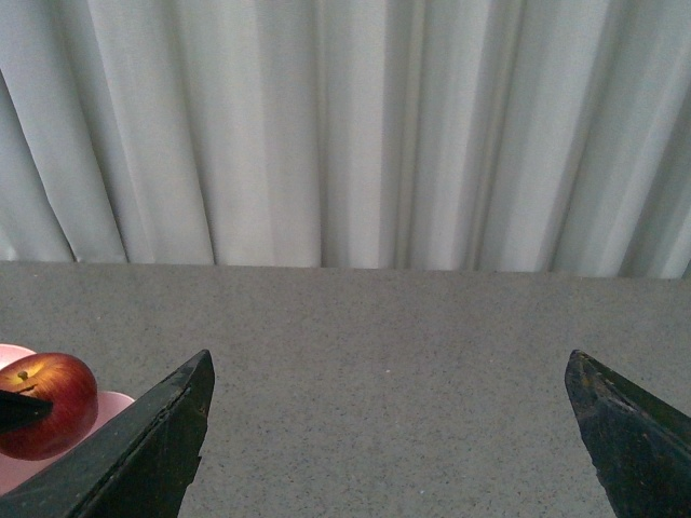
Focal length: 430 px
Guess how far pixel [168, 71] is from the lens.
55 cm
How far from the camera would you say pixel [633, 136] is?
59 cm
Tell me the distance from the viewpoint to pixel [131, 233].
69 cm
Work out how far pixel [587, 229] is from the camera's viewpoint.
68 cm
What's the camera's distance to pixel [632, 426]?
8 cm
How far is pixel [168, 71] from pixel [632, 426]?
61 cm
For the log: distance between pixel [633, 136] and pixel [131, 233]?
76 cm
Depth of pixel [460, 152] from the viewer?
62 cm
